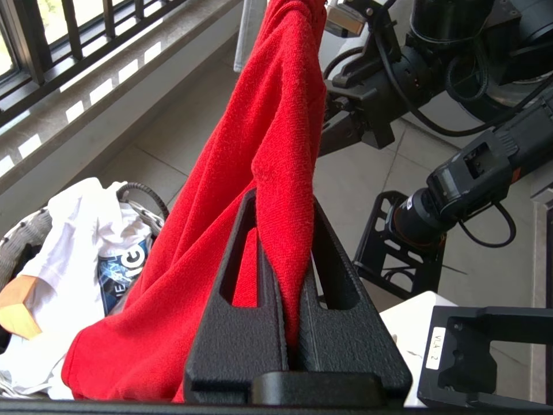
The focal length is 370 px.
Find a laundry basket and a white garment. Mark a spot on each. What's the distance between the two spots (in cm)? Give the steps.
Laundry basket: at (30, 231), depth ~ 70.8 cm
White garment: at (99, 228), depth ~ 70.5 cm
Gap in the image plane ~ 13.4 cm
Depth gap = 70.8 - 70.5 = 0.3 cm
Distance = sqrt(gap in the image plane**2 + depth gap**2) = sqrt(13.4**2 + 0.3**2) = 13.4 cm
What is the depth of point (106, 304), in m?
0.64
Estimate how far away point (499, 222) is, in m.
1.46
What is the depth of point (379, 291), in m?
0.61
